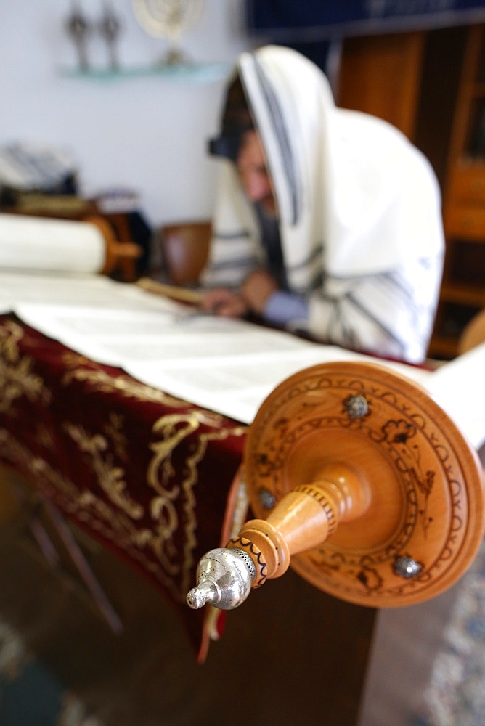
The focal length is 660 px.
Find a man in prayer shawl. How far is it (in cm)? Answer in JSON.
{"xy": [322, 215], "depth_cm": 143.5}
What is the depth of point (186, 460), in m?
1.00
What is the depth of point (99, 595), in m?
1.51
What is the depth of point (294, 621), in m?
1.10
